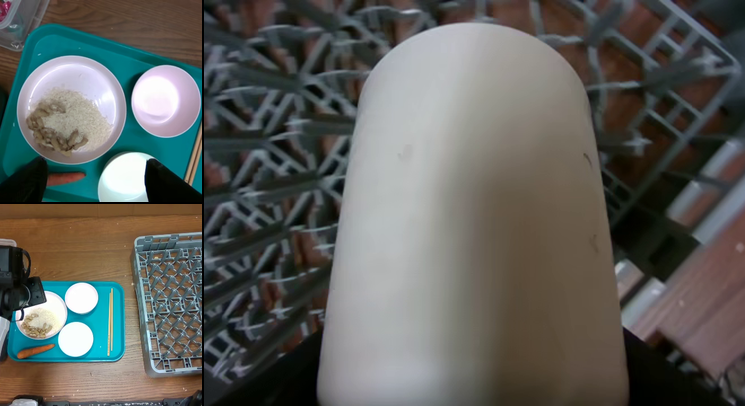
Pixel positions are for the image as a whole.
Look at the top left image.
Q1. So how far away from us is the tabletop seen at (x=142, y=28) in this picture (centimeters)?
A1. 34.8 centimeters

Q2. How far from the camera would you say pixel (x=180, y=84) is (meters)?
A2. 0.326 meters

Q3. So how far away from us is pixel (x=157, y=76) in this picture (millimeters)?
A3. 328 millimeters

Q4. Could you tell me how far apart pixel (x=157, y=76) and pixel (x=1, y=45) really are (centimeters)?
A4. 28.2 centimeters

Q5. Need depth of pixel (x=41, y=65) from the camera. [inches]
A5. 12.0 inches

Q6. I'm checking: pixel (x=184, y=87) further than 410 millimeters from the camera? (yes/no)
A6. no

